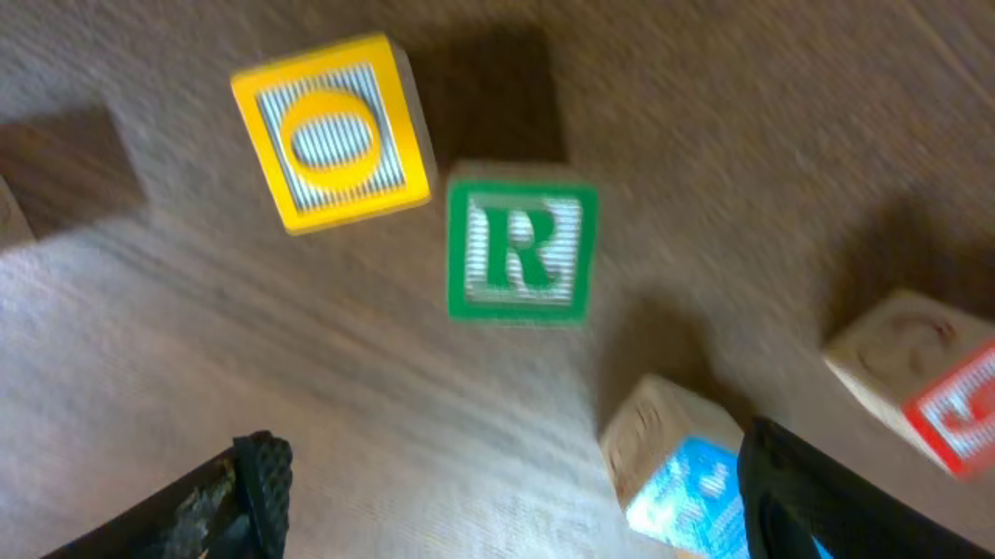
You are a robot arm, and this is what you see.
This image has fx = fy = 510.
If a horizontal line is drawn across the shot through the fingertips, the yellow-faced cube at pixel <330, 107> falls above it.
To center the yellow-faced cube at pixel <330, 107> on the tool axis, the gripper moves 3.0cm left and 6.0cm up.
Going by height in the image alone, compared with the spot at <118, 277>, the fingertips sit lower.
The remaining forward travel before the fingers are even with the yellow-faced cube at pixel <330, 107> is 2.7cm.
